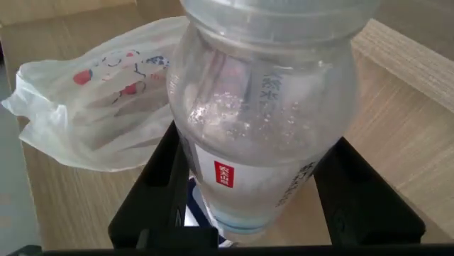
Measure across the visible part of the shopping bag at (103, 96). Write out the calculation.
Actual span ≈ 18.6 cm
Edge pixels: (89, 50), (127, 168)
Span in the image = √((127 − 89)² + (168 − 50)²) = 124 px
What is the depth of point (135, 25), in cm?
60.3
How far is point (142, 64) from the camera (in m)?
0.399
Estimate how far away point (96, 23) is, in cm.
59.0
